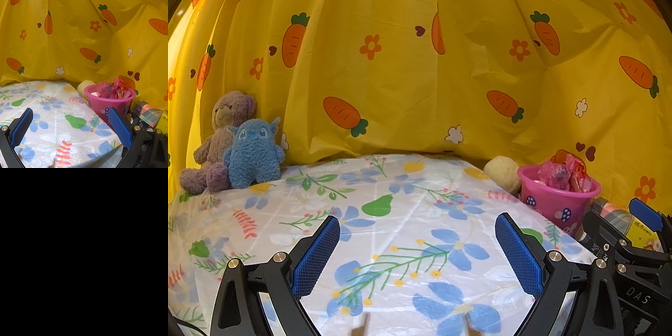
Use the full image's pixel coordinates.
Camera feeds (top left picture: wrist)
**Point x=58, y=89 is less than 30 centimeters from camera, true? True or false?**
False.

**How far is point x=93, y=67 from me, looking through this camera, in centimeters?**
71 centimeters.

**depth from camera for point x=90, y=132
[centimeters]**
25 centimeters.

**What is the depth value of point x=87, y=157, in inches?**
7 inches.

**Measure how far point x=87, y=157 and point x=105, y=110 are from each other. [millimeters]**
190 millimeters.

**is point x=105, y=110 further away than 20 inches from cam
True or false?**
False.

